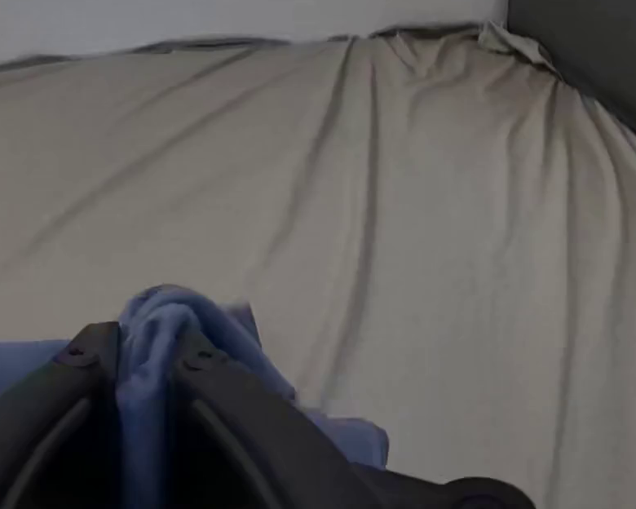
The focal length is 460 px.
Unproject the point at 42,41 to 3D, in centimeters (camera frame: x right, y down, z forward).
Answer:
(-65.1, -51.3, 89.5)

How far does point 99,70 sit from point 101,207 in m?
0.53

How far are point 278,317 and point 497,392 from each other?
20.5cm

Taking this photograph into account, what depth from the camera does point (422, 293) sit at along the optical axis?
18.10 inches

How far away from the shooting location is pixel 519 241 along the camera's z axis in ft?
1.69

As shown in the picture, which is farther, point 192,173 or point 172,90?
point 172,90

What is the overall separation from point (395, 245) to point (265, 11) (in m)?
0.74

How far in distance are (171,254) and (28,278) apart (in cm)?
15.7

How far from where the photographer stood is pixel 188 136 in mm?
659

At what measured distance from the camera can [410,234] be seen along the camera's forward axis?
0.52 meters

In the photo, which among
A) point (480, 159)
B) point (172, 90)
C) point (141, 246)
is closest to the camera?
point (141, 246)

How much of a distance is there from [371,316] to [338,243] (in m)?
0.10

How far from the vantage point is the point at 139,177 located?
1.877ft

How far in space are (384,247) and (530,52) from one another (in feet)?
2.35

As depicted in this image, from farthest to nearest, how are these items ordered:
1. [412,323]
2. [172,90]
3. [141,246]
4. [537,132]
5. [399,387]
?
[172,90] > [537,132] > [141,246] > [412,323] > [399,387]

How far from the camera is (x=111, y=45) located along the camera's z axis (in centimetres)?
94.7

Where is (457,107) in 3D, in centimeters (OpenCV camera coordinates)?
(24.6, -22.8, 75.7)

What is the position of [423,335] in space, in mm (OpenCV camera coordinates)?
(97, 74, 423)

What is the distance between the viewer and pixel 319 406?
14.37 inches

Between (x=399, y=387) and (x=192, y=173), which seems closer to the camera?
(x=399, y=387)

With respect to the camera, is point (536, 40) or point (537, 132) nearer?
point (537, 132)

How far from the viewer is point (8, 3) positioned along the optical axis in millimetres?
807

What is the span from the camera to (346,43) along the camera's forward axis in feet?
3.25
